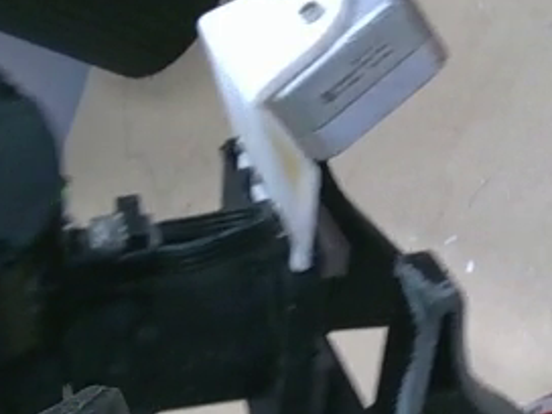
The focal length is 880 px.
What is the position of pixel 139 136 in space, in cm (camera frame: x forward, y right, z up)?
(74.7, -10.8, 5.5)

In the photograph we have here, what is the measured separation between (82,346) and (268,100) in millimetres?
84

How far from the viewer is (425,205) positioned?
1.646 feet

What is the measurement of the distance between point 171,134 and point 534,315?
0.369m

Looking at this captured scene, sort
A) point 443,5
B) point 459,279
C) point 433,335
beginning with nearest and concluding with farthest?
point 433,335 < point 459,279 < point 443,5

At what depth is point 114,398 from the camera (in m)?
0.146

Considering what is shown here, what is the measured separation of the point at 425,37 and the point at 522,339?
0.260 metres

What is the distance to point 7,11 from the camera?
66.1cm

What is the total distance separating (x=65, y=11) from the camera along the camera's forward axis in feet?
2.187

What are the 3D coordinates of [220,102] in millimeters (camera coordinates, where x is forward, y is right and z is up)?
(674, -39, 76)

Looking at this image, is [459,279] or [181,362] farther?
[459,279]

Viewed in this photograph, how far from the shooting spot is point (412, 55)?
208 millimetres

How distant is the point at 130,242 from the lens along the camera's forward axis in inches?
9.76

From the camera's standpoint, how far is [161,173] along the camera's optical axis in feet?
2.328

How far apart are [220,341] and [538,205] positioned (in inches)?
10.00

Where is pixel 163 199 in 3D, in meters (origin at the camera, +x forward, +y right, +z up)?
(0.697, -0.084, 0.004)

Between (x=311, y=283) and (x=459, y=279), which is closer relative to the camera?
(x=311, y=283)

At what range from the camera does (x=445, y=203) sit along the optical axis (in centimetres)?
49.0

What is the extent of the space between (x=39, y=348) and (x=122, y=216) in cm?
5.4

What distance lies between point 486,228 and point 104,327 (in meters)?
0.278

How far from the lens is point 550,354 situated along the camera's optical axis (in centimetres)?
41.3

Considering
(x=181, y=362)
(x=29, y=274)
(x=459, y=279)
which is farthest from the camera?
(x=459, y=279)

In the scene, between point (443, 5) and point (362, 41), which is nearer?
point (362, 41)
